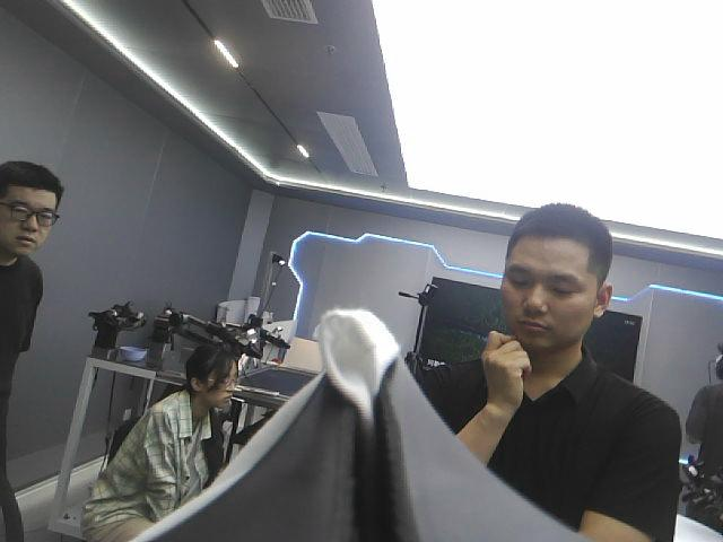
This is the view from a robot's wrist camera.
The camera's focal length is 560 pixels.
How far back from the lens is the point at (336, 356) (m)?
It's roughly 0.1 meters from the lens.
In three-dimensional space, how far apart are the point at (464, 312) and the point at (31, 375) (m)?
The distance is about 3.5 meters.
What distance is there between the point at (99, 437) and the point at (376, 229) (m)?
I get 3.1 meters.
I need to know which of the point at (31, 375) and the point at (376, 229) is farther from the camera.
The more distant is the point at (376, 229).
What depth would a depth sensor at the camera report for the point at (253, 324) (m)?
The point at (253, 324) sits about 3.0 meters away.
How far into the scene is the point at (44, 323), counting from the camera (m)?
About 3.2 meters from the camera.
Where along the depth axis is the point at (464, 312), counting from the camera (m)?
The point at (464, 312) sits about 5.2 meters away.
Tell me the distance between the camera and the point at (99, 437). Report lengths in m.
About 3.5 meters from the camera.
